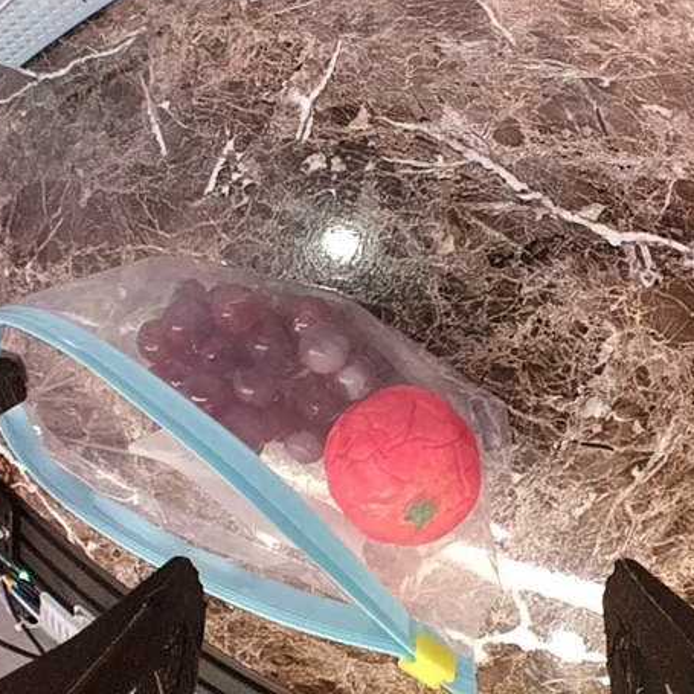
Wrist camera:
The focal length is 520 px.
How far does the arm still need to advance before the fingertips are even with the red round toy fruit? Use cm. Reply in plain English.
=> In the gripper's forward direction, the gap from the tips to the red round toy fruit measures 9.2 cm.
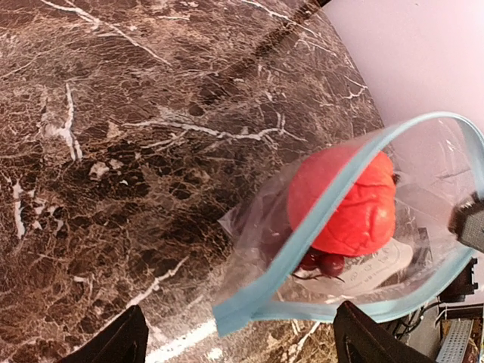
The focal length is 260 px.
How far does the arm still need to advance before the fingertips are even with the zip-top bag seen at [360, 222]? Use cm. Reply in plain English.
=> In the gripper's forward direction, the gap from the tips to the zip-top bag measures 4.1 cm.
